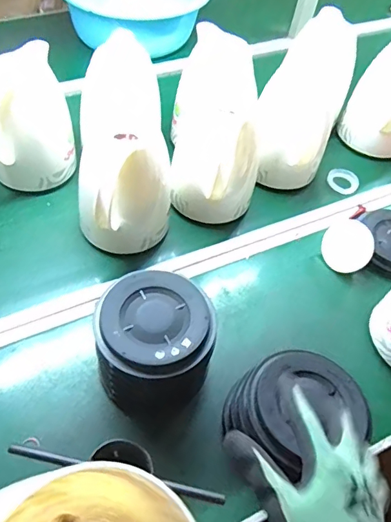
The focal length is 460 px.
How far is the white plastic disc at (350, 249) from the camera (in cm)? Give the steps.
Endpoints: (348, 218), (348, 273)
True span ≈ 9.5 cm
Span in the image = 273 − 218 = 55 px
Distance from the camera = focal length × true span / span in the image = 460 × 9.5 / 55 = 79.5 cm
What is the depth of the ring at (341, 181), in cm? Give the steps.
Endpoints: (326, 181), (359, 181)
True span ≈ 6.8 cm
Span in the image = 359 − 326 = 33 px
Distance from the camera = focal length × true span / span in the image = 460 × 6.8 / 33 = 94.8 cm
